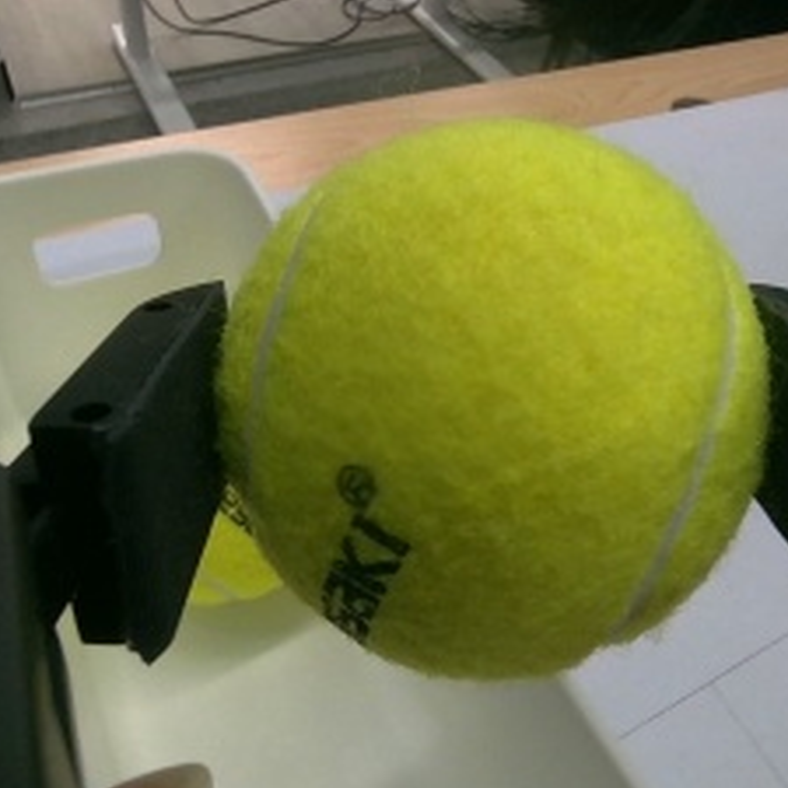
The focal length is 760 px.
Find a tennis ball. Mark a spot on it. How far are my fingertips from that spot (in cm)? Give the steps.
Where the fingertips would meet: pixel (467, 369), depth ≈ 10.8 cm
Tennis ball: pixel (492, 376), depth ≈ 6.1 cm
Ahead = object depth - fingertip depth = 6.1 - 10.8 = -4.7 cm
Right of the fingertips ≈ 0.0 cm
Down from the fingertips ≈ 0.3 cm
Total distance = √(ahead² + right² + down²) = √((-4.7)² + 0.0² + 0.3²) = 4.7 cm
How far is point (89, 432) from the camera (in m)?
0.07
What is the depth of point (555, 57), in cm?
205.5
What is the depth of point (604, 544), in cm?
6.5
